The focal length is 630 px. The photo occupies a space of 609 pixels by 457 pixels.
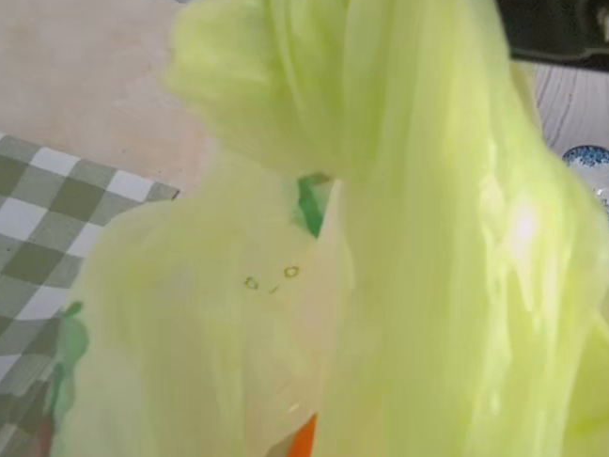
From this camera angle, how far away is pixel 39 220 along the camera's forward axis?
1.400 feet

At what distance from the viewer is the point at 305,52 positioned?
0.311 ft

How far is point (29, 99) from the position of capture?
514 mm

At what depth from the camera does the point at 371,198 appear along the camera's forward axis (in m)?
0.089

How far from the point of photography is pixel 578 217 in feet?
0.262

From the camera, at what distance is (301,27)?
3.72 inches
